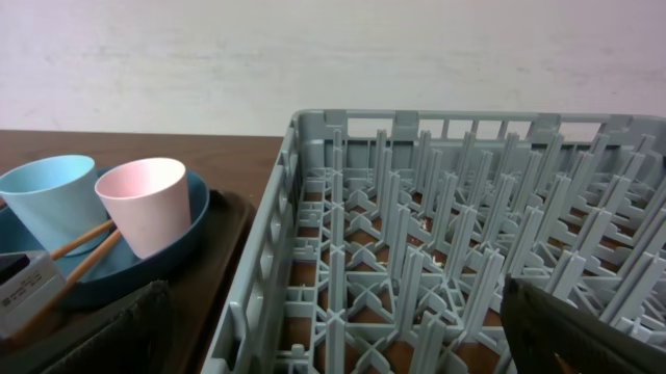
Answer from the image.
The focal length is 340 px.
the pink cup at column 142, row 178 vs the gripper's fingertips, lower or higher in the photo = higher
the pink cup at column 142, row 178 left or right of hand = left
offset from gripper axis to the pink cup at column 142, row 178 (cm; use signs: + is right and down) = -18.7, 6.0
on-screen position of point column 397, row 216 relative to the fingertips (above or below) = above
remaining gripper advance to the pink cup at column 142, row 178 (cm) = 23.2
